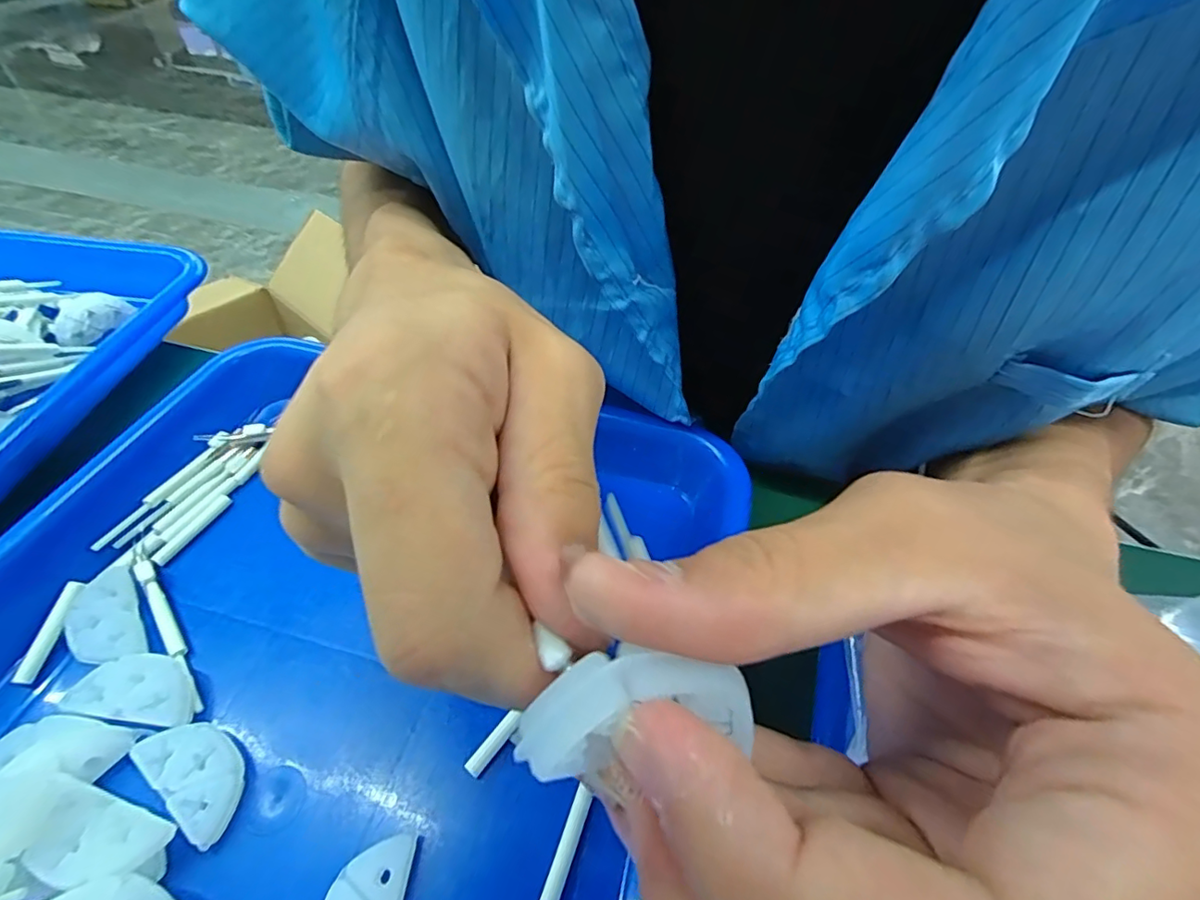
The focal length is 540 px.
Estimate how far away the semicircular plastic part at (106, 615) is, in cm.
19.0
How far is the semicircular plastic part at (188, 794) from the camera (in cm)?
16.2
